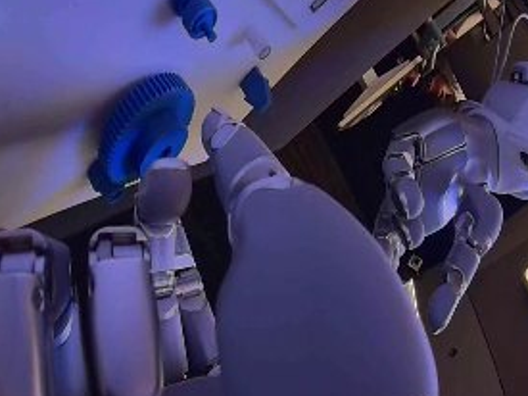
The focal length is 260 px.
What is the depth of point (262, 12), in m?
0.13
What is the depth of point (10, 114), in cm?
7.2
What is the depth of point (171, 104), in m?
0.13
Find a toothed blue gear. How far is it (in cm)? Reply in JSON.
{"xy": [150, 122], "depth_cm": 12.4}
